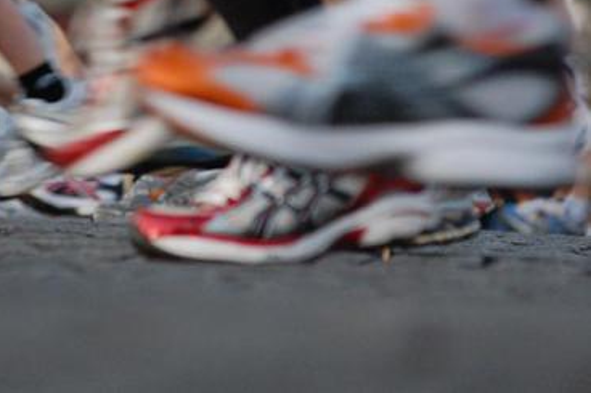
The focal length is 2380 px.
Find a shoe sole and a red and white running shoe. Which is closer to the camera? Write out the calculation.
Shoe sole: at (389, 146), depth ~ 168.9 cm
Red and white running shoe: at (289, 218), depth ~ 196.3 cm
Comparison: 168.9 < 196.3
Closer: shoe sole
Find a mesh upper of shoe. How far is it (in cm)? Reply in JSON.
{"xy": [411, 50], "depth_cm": 171.3}
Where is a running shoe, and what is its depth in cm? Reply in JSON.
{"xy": [395, 81], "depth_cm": 170.1}
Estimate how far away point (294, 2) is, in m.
2.039
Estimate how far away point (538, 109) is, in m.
1.739
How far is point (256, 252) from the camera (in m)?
1.933
